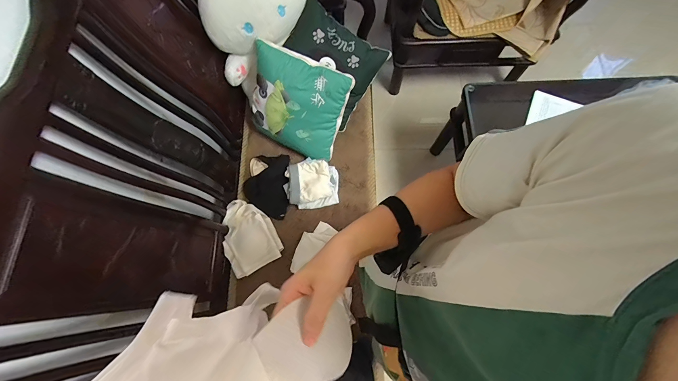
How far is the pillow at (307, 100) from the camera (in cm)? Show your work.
Edges: (254, 48), (354, 86)
Real size ≈ 36.3 cm
Apparent size = √((354 − 254)² + (86 − 48)²) = 107 px
Focal length ≈ 290 px
Depth = focal length × real size / apparent size = 290 × 36.3 / 107 = 98.4 cm
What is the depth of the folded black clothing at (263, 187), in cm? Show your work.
Edges: (277, 155), (277, 220)
Real size ≈ 22.9 cm
Apparent size = 220 − 155 = 65 px
Depth = focal length × real size / apparent size = 290 × 22.9 / 65 = 102.2 cm
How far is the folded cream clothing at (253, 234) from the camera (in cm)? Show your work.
Edges: (232, 201), (264, 266)
Real size ≈ 24.5 cm
Apparent size = √((264 − 232)² + (266 − 201)²) = 72 px
Depth = focal length × real size / apparent size = 290 × 24.5 / 72 = 98.7 cm
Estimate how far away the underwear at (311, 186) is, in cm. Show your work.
Edges: (284, 185), (338, 184)
Real size ≈ 19.3 cm
Apparent size = √((338 − 284)² + (185 − 184)²) = 54 px
Depth = focal length × real size / apparent size = 290 × 19.3 / 54 = 103.6 cm
